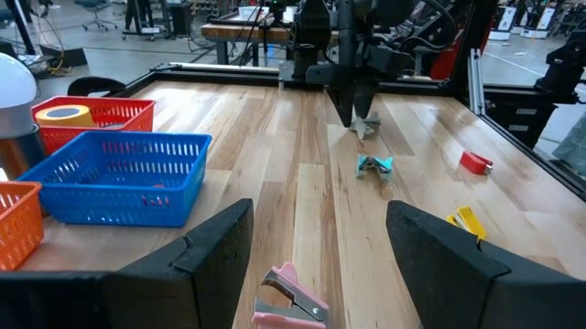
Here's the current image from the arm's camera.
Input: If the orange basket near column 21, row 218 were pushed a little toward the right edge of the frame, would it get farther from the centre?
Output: No
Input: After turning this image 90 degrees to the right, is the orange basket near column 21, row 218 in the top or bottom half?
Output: Top
